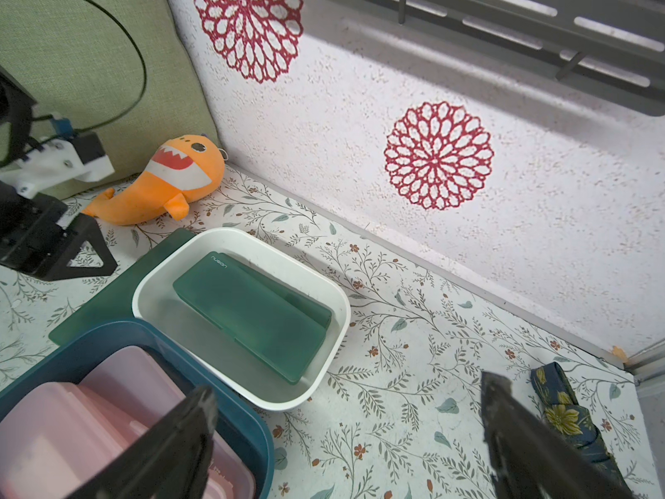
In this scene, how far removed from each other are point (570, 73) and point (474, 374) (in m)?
0.358

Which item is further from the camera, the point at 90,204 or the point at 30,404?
the point at 90,204

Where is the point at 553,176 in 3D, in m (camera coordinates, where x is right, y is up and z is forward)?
(0.313, 0.097, 0.373)

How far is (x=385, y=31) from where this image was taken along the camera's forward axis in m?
0.369

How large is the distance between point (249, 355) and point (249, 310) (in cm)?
5.4

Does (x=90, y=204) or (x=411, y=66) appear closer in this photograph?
(x=411, y=66)

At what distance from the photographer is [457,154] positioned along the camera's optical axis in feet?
1.371

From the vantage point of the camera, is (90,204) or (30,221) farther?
(90,204)

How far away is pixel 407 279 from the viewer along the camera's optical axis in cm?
49.2

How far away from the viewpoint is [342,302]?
0.378m

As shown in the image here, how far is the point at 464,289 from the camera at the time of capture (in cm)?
49.5

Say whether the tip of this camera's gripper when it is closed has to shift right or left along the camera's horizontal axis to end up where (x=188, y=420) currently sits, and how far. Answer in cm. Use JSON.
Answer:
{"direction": "left", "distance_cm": 4.8}

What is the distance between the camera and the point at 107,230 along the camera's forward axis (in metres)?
0.475

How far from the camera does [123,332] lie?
0.332 meters

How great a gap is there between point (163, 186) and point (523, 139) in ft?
1.801

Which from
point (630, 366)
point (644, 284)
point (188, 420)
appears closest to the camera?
point (188, 420)

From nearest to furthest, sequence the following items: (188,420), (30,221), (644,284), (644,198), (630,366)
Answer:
1. (188,420)
2. (30,221)
3. (644,198)
4. (644,284)
5. (630,366)

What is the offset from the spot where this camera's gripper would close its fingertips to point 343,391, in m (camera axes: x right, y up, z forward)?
(0.009, -0.123, 0.269)

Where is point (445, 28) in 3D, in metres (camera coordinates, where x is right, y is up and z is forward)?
(0.107, 0.193, 0.252)

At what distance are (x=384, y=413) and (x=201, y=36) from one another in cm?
64.7

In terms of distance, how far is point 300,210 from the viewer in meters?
0.566

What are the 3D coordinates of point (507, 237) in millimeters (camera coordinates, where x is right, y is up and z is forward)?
(298, 20, 456)

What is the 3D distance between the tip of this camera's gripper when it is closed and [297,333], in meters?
0.265

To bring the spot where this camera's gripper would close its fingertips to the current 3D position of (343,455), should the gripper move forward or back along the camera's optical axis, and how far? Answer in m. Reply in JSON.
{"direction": "forward", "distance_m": 0.227}

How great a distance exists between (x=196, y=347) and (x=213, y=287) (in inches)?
2.85

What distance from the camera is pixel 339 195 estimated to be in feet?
1.886

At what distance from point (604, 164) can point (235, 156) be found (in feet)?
2.166
